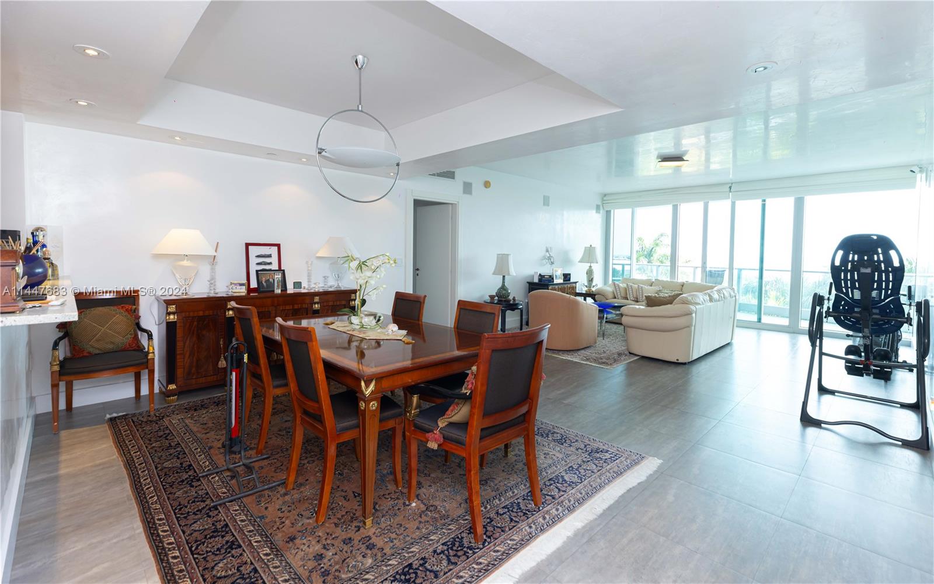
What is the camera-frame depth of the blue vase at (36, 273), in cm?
176.7
